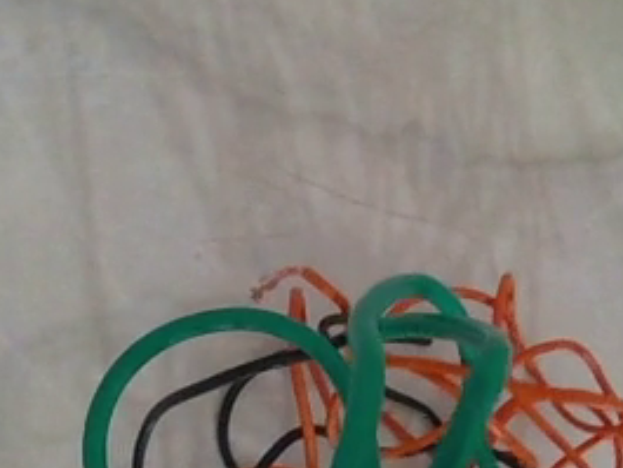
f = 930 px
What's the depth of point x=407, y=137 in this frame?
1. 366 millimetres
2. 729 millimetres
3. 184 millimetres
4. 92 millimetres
3.
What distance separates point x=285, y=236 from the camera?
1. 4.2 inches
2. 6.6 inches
2.
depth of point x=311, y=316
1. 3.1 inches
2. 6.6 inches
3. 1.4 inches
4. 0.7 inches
2.
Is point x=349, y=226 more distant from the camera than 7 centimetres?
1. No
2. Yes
2.
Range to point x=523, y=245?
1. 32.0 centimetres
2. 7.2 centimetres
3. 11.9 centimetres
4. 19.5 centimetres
4.
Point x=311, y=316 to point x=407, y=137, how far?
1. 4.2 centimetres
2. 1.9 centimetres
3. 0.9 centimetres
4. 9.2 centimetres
1.
